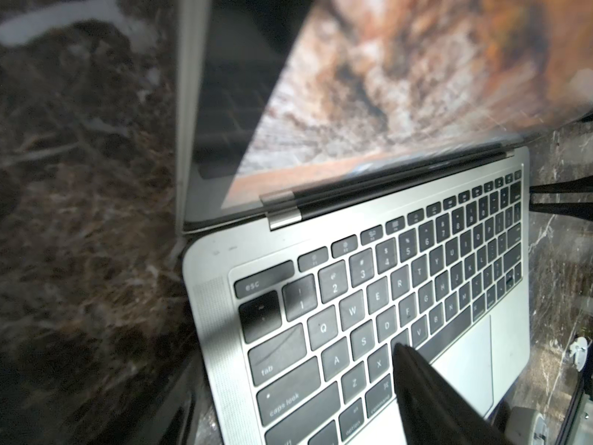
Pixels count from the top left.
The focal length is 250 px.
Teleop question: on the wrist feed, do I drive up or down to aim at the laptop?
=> up
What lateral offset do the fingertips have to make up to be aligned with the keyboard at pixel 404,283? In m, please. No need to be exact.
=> right by 0.06
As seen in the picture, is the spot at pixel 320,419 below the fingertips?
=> Yes
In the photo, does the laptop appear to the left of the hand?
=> No
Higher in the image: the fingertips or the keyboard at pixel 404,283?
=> The keyboard at pixel 404,283
